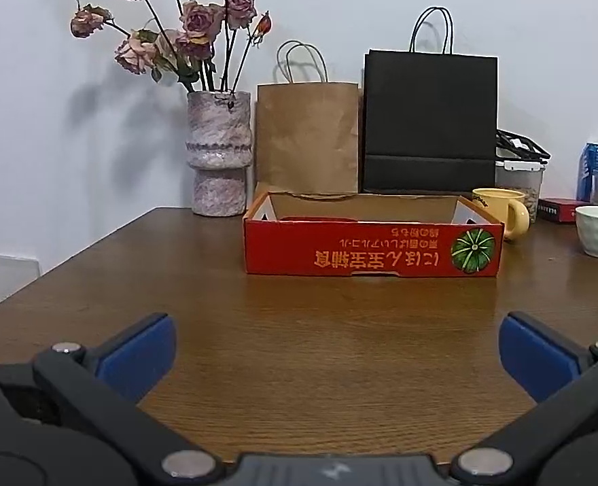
The distance from the surface at (252, 58) to the red box near (373, 245) is 22.5 inches.
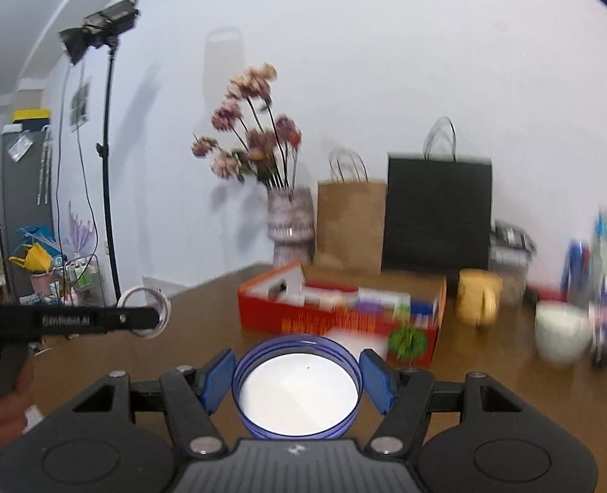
The distance from the flower vase near (290, 226) to the yellow mug near (477, 300) is 19.9 inches.
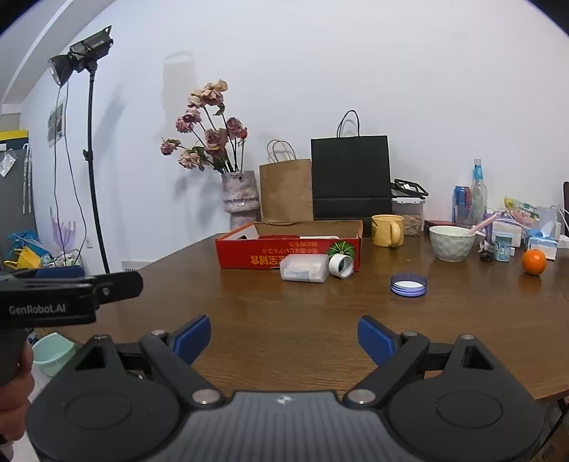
The distance from the white tape roll near (341, 266) to the surface at (446, 203) is 23.3 inches.
